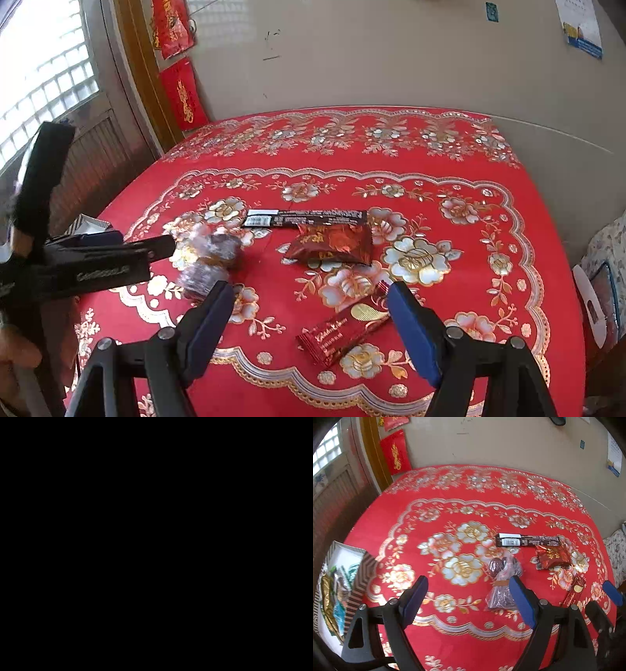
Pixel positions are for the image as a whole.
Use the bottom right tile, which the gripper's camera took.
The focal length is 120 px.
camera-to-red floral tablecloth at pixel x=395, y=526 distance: 25 centimeters.
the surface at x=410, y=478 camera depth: 40 centimeters.
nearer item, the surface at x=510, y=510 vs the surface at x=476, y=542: The surface at x=476, y=542.
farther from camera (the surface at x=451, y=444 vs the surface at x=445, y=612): The surface at x=451, y=444.
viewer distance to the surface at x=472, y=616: 15 centimeters.
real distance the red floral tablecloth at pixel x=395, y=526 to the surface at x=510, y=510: 27 centimeters.
